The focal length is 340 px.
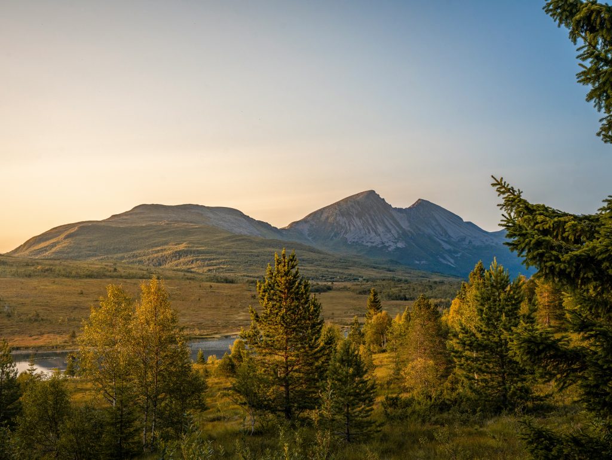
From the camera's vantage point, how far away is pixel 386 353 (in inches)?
2506

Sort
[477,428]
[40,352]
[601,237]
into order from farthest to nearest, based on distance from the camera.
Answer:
[40,352] → [477,428] → [601,237]

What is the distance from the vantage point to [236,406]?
34844 millimetres

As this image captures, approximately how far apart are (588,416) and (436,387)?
1102 inches

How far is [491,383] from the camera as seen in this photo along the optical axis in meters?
23.6

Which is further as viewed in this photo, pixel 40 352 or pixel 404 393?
pixel 40 352

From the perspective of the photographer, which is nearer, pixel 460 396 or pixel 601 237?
pixel 601 237

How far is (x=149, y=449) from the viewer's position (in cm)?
1962

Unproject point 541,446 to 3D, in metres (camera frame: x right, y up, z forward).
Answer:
(3.83, -3.52, 5.56)

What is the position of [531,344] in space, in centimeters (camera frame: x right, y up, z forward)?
(361, -184, 546)

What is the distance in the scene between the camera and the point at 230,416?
98.7 feet

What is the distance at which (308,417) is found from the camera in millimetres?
23703

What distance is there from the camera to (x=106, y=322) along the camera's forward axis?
2411 cm

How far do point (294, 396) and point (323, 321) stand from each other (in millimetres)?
5466

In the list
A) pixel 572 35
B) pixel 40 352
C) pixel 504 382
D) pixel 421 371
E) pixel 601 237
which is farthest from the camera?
pixel 40 352

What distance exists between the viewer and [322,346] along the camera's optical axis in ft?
82.4

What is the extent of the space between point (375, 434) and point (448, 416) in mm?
6594

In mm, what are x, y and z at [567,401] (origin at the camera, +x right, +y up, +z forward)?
(18569, -12181, 24250)

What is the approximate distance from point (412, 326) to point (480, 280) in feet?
39.0

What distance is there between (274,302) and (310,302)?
293 cm

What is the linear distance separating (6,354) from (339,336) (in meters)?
38.6

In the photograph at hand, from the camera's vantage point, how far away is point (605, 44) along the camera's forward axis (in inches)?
244

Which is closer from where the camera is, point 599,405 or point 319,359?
point 599,405
